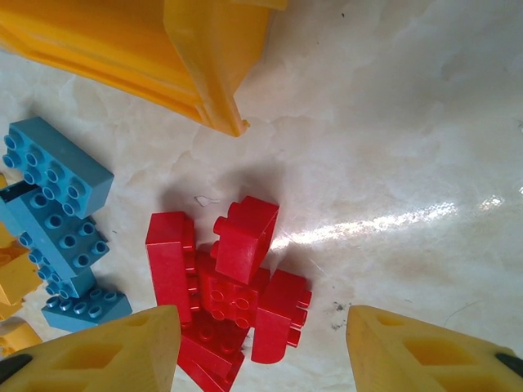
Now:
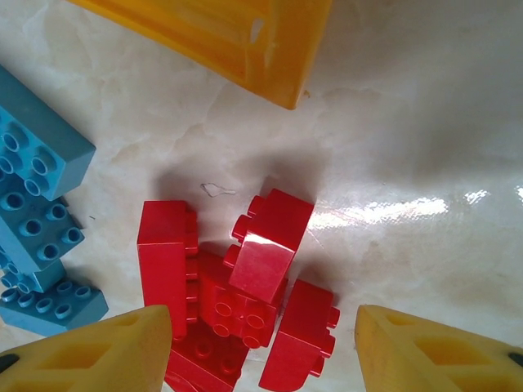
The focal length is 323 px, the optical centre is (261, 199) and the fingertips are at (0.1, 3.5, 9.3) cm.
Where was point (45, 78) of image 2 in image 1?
[75, 126]
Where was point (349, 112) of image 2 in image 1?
[292, 133]
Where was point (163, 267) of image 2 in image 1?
[166, 262]
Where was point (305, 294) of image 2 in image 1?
[281, 280]
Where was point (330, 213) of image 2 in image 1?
[292, 211]
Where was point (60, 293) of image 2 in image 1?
[92, 298]
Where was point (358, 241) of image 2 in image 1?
[317, 232]
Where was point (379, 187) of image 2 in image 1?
[324, 188]
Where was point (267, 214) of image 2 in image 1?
[242, 215]
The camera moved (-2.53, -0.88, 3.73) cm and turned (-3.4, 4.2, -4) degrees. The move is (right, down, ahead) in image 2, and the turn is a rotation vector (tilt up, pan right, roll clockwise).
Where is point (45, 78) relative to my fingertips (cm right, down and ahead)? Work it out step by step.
In image 1: (75, 126)
Lens distortion: small
Without the rotation = (75, 126) rotated by (3.4, -4.2, 4) degrees = (45, 87)
Shift in y = 87 - 78 = 9 px, too small to triangulate
Depth ~ 14.9 cm
Right of the camera ~ -10.1 cm
Down from the camera ~ -5.7 cm
From the fingertips = (right, down, depth) - fingertips = (-10.1, -5.7, 14.9) - (0.1, 3.5, 9.3) = (-10.2, -9.2, 5.6) cm
Would the fingertips close on that exact spot? no
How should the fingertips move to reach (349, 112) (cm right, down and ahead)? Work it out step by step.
In image 1: (292, 133)
Lens distortion: small
Without the rotation = (292, 133) rotated by (3.4, -4.2, 4) degrees = (274, 115)
Shift in x = 274 - 349 = -75 px
Pixels from centre = 274 - 261 = 13 px
Depth = (focal length * move right - pixels from centre * move ahead) / shift = (323 * (-2.53) - 13 * 3.73) / (-75) = (-817.19 - 48.49) / (-75) = -865.68 / (-75) = 11.5 cm
Right of the camera = (x - centre x) * depth / focal length = (349 - 261) * 11.5 / 323 = 3.1 cm
Down from the camera = (y - centre y) * depth / focal length = (112 - 199) * 11.5 / 323 = -3.1 cm
From the fingertips = (right, down, depth) - fingertips = (3.1, -3.1, 11.5) - (0.1, 3.5, 9.3) = (3.0, -6.6, 2.2) cm
Would the fingertips close on that exact spot? no
